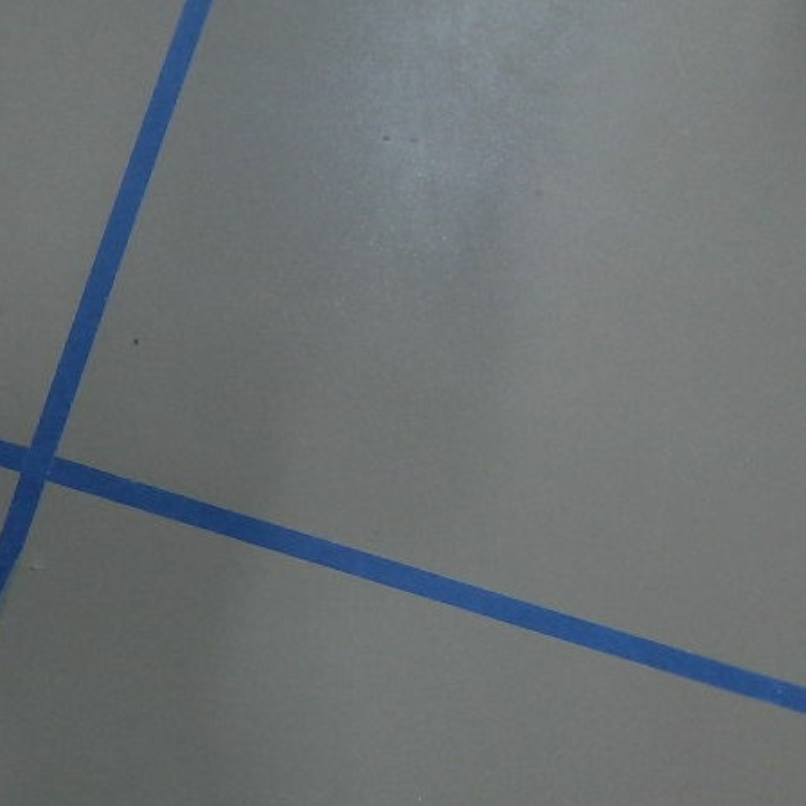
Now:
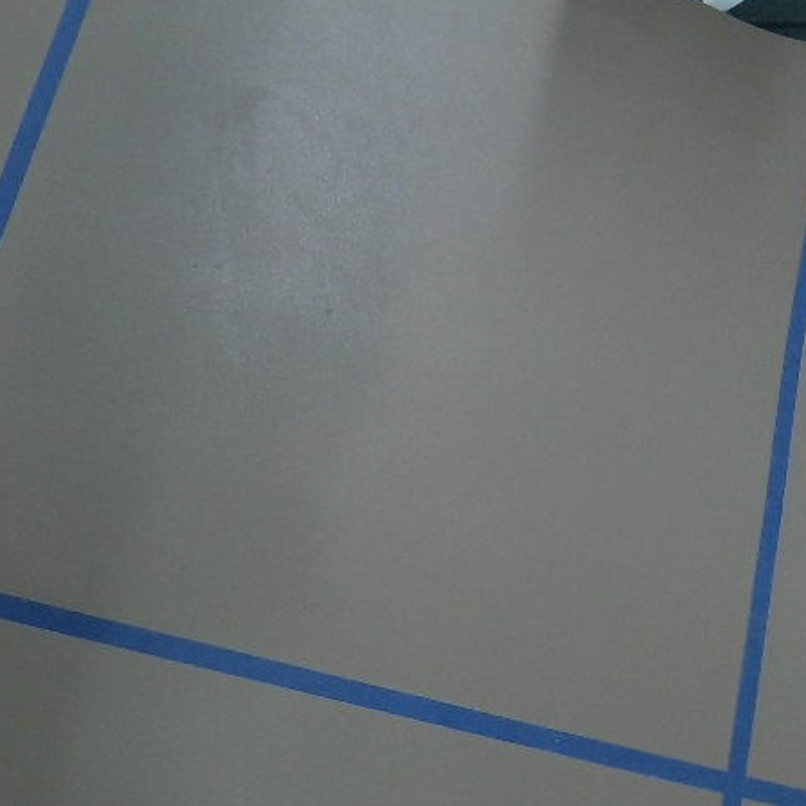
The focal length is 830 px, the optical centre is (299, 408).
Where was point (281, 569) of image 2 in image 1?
[473, 484]
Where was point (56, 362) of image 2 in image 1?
[233, 246]
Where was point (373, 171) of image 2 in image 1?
[598, 25]
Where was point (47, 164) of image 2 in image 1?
[224, 20]
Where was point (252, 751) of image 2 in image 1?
[436, 676]
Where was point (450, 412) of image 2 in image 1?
[677, 315]
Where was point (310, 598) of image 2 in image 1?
[504, 517]
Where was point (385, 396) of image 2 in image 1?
[601, 294]
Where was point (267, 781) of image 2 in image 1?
[450, 709]
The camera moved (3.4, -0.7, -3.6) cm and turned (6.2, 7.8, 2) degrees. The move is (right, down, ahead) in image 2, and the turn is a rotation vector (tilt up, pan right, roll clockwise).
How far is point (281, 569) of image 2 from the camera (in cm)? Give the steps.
In image 1: (473, 484)
Lens distortion: small
With the camera's turn undone = (473, 484) rotated by (-6.2, -7.8, -2) degrees = (363, 569)
Shift in x = 363 - 281 = 82 px
Pixels from centre = 363 - 299 = 64 px
Depth = (focal length * move right - pixels from centre * move ahead) / shift = (830 * 3.4 - 64 * (-3.6)) / 82 = (2822 - (-230.4)) / 82 = 3052.4 / 82 = 37.2 cm
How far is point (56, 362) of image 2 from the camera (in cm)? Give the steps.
In image 1: (233, 246)
Lens distortion: small
With the camera's turn undone = (233, 246) rotated by (-6.2, -7.8, -2) degrees = (115, 340)
Shift in x = 115 - 56 = 59 px
Pixels from centre = 115 - 299 = -184 px
Depth = (focal length * move right - pixels from centre * move ahead) / shift = (830 * 3.4 - (-184) * (-3.6)) / 59 = (2822 - 662.4) / 59 = 2159.6 / 59 = 36.6 cm
